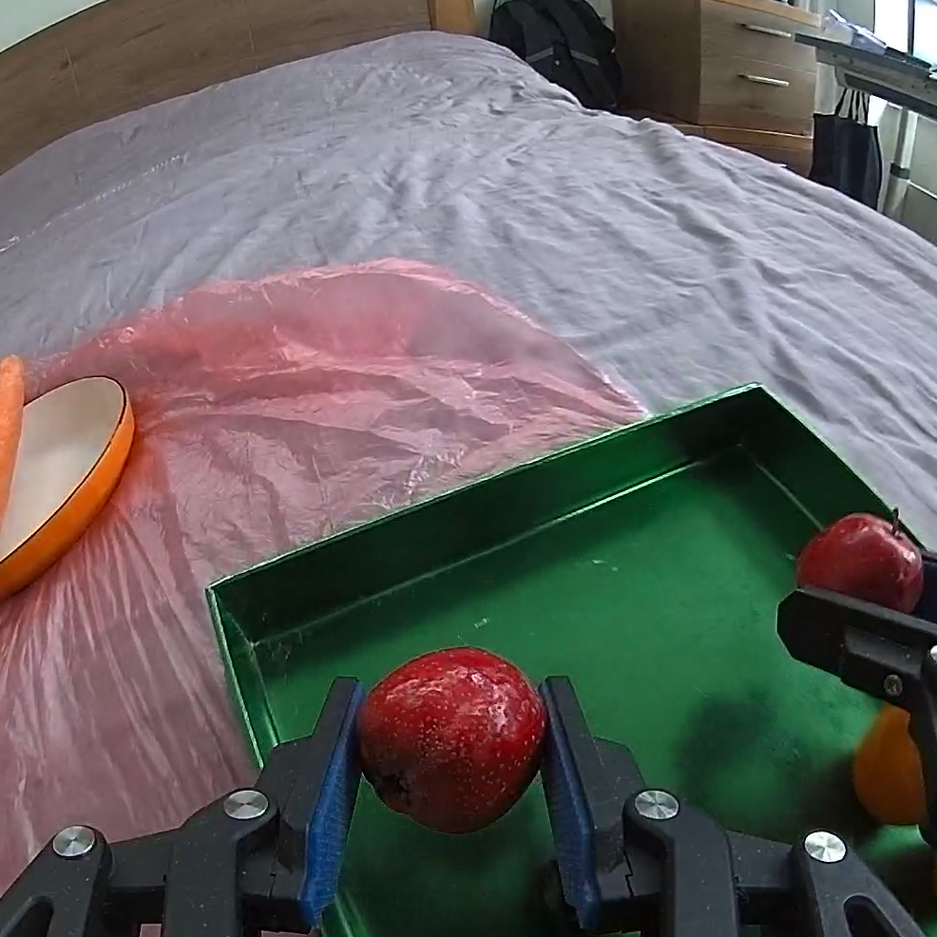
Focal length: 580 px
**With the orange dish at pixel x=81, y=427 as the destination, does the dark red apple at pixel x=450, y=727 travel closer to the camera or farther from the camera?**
Farther.

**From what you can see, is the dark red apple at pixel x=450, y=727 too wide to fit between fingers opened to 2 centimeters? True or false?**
True.

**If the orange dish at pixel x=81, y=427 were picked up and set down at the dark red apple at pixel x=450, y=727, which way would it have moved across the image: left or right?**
Right.

